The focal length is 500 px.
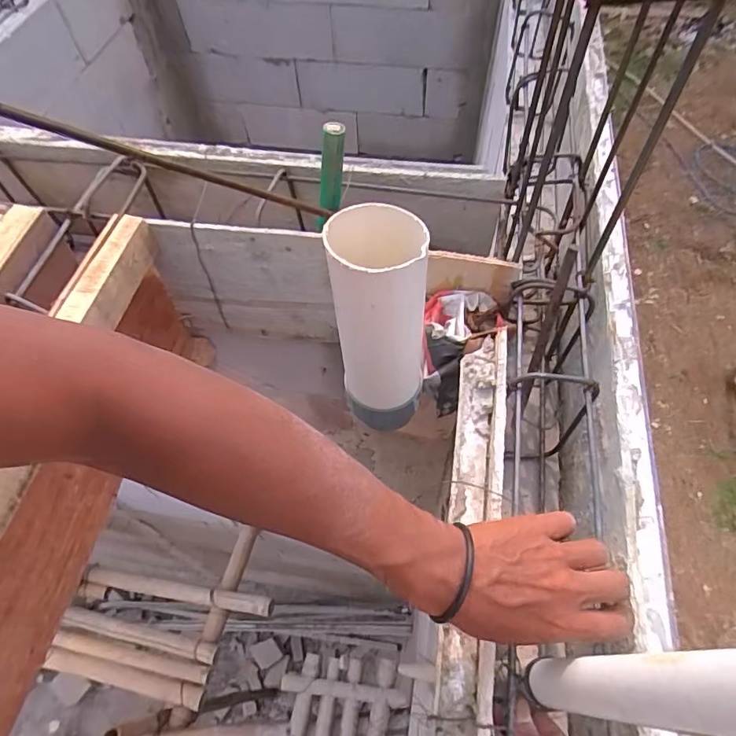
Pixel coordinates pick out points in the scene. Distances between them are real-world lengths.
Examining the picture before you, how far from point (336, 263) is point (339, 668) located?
1.70 m

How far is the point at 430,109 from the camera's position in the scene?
210.4cm

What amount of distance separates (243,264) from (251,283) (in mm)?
35

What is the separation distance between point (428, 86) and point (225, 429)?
6.860 feet

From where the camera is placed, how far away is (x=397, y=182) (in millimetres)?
670

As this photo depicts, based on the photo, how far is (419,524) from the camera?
0.31 meters

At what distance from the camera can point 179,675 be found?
172.6 centimetres

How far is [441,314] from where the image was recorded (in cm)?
60.7

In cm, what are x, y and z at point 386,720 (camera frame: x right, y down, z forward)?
(6.1, 115.6, 163.8)

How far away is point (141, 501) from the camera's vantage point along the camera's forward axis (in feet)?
6.20

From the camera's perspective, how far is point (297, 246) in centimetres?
60.5

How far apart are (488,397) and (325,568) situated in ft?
7.44

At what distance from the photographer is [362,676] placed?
1.66 metres

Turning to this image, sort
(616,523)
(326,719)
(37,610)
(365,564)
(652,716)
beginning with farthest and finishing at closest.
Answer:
1. (326,719)
2. (37,610)
3. (616,523)
4. (365,564)
5. (652,716)

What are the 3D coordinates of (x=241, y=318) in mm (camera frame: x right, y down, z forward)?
(-192, -74, 754)

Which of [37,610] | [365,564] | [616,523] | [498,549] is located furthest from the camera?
[37,610]

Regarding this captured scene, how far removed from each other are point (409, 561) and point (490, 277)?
38.0cm

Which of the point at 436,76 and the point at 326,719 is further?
the point at 436,76

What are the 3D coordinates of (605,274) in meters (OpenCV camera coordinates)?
(0.271, -0.107, 0.572)

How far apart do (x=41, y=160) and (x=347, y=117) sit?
1.74 m

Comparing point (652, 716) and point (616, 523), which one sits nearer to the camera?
point (652, 716)

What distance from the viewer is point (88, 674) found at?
1.74 meters

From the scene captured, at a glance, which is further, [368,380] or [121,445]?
[368,380]
